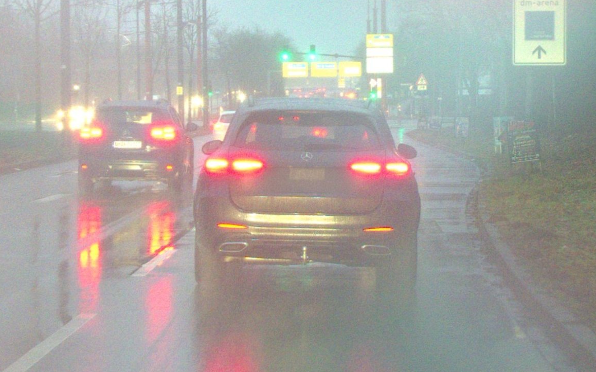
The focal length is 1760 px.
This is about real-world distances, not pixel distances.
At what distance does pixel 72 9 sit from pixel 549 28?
772 inches

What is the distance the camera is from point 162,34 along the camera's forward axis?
44.7ft

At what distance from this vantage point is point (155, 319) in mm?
13661

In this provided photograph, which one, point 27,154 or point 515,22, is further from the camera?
point 27,154

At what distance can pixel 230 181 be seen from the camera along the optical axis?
13.7m

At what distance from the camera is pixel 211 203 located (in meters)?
13.7

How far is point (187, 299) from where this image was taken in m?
13.6

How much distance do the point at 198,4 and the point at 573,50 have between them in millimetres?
23363

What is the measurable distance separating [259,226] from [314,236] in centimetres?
43

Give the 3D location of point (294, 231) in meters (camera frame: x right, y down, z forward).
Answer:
(-0.02, 0.35, 13.69)

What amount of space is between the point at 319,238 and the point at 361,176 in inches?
22.7

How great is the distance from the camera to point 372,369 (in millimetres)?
13669

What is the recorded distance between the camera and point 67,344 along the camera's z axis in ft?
36.7

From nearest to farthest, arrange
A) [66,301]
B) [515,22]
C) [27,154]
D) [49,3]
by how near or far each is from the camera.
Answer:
[66,301]
[515,22]
[27,154]
[49,3]

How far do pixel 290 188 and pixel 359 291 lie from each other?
0.95m

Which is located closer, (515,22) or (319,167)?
(319,167)

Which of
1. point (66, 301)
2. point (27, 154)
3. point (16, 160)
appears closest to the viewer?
point (66, 301)

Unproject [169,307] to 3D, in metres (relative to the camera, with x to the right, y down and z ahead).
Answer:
(-1.00, 0.94, 13.72)

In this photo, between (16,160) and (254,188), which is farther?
(16,160)

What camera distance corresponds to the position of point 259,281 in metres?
13.6

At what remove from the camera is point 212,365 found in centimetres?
1359

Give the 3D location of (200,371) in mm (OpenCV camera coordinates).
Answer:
(-751, 1417, 13574)

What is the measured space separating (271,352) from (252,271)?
64 cm
